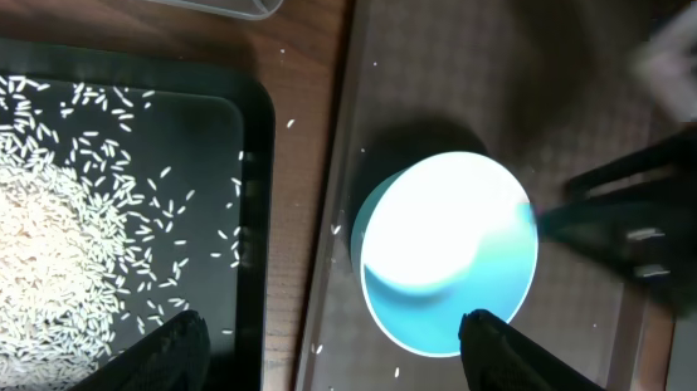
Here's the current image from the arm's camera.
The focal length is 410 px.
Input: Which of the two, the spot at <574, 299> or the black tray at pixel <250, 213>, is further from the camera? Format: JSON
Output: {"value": "spot at <574, 299>"}
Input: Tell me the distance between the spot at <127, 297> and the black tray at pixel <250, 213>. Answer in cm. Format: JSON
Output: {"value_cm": 8.0}
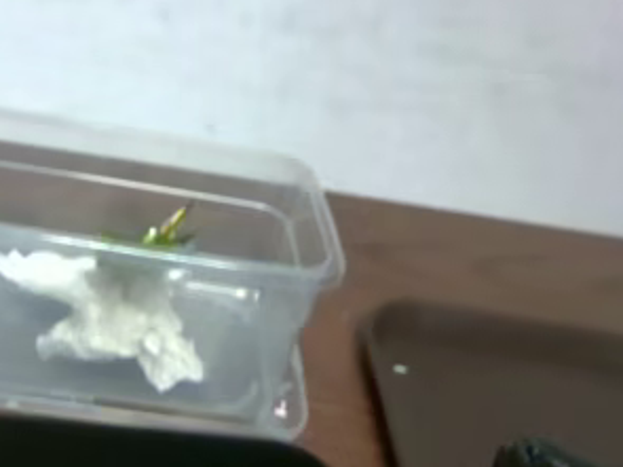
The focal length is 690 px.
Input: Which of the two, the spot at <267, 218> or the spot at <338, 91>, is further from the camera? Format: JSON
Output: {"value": "spot at <338, 91>"}
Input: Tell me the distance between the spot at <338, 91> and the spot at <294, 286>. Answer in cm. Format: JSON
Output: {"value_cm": 33.3}
